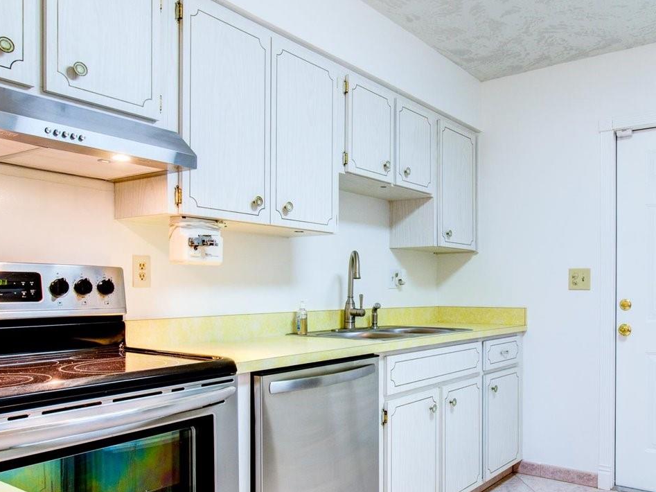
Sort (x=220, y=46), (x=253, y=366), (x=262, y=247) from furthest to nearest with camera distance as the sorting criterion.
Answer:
(x=262, y=247), (x=220, y=46), (x=253, y=366)

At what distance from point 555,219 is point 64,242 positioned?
8.39ft

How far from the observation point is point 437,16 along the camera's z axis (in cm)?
284

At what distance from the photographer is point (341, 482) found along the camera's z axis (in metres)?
1.95

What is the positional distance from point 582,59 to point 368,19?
4.47 feet

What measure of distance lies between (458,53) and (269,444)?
96.7 inches

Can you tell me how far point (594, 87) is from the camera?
3196 millimetres

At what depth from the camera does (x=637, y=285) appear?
2947 mm

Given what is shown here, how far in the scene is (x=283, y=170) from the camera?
7.47ft

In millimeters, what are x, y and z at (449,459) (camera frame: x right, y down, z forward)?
(573, 1012, 2543)

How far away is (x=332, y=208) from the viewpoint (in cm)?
248

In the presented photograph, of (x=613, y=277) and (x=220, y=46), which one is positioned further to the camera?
(x=613, y=277)

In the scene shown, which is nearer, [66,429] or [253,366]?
[66,429]

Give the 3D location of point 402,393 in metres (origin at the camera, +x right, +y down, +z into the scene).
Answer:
(0.31, 0.62, 2.29)

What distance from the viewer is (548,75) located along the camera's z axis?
11.1 ft

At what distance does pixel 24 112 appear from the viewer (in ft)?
4.98

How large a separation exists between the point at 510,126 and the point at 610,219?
0.87 meters

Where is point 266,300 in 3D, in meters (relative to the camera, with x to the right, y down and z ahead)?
(-0.27, 0.25, 2.59)

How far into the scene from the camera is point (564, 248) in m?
3.20

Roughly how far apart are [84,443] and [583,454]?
2.73 m

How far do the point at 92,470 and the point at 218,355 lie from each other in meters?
0.50

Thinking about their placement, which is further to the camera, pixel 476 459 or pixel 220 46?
pixel 476 459

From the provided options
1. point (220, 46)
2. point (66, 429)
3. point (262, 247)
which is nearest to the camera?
point (66, 429)
